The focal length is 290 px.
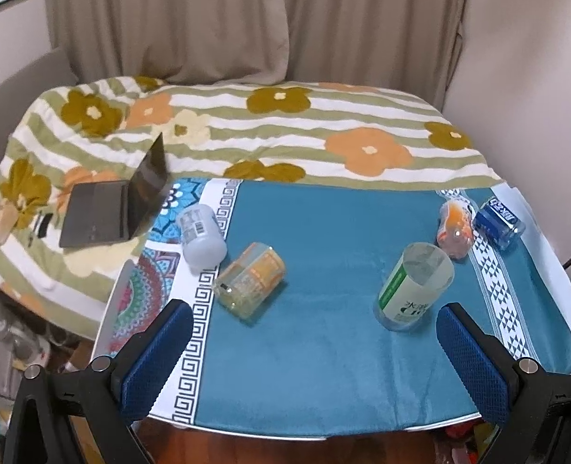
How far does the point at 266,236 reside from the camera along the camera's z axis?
0.437m

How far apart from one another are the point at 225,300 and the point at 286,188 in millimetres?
251

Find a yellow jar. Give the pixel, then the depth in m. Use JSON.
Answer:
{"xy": [250, 281], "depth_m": 0.324}

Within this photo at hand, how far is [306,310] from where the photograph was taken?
1.177ft

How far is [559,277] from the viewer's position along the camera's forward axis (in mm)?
305

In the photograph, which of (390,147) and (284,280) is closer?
(284,280)

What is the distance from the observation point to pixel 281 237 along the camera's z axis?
1.431 ft

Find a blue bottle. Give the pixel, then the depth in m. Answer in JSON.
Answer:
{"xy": [502, 222], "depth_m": 0.387}

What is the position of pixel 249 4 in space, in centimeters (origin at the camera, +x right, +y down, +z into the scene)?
(-19.8, -102.1, 100.8)

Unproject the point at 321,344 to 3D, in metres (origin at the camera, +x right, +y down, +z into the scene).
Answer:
(0.041, 0.136, 0.328)

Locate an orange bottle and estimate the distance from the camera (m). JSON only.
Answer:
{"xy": [456, 228], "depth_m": 0.373}

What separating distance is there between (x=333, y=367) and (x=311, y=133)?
0.822m

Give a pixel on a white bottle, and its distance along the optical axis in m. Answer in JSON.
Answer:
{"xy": [200, 235], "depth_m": 0.360}

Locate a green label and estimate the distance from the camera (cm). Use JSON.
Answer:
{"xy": [392, 286], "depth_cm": 30.1}

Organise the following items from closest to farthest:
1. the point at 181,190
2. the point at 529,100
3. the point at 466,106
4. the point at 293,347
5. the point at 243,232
the point at 293,347 < the point at 243,232 < the point at 181,190 < the point at 529,100 < the point at 466,106

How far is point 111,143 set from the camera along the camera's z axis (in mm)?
933

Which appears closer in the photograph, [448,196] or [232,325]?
[232,325]

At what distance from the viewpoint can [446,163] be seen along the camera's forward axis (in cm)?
85.8

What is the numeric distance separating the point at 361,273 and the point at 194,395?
0.274 m

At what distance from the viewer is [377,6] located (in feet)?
3.452

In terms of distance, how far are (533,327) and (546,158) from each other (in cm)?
76.9

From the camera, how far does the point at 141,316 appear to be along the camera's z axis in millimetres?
341

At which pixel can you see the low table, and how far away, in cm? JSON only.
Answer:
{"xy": [319, 369], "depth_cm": 30.7}
